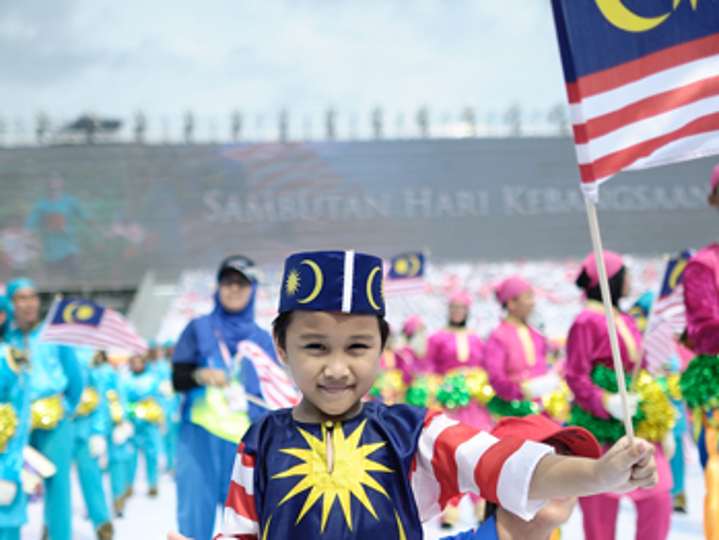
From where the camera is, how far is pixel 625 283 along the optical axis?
5814 millimetres

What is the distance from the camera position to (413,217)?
1534 inches

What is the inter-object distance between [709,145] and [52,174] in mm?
37978

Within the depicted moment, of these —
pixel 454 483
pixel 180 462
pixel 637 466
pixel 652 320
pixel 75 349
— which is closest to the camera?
pixel 637 466

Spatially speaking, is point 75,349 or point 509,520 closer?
point 509,520

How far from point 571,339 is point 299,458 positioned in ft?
12.4

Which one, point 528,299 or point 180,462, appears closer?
point 180,462

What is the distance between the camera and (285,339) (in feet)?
6.42

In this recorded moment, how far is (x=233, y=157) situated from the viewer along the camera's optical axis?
37.9 meters

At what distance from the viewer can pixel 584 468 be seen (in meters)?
1.53

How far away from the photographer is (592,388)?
5.02 meters

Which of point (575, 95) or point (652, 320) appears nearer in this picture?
point (575, 95)

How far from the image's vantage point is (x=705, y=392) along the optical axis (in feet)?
12.3

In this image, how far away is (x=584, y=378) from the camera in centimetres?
508

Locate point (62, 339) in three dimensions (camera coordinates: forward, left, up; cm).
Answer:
(695, 260, -61)

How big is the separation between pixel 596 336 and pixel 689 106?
3142 millimetres

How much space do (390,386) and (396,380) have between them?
22 cm

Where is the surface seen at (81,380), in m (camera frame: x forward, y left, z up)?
(7.30, 2.56, -1.02)

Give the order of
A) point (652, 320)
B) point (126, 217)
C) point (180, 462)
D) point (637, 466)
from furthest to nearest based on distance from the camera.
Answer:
1. point (126, 217)
2. point (652, 320)
3. point (180, 462)
4. point (637, 466)

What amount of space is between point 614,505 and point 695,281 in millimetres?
1827

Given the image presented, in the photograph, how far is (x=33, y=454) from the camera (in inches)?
228

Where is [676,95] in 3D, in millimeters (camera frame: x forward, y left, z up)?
(2140, -836, 458)

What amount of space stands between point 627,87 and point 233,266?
3678mm
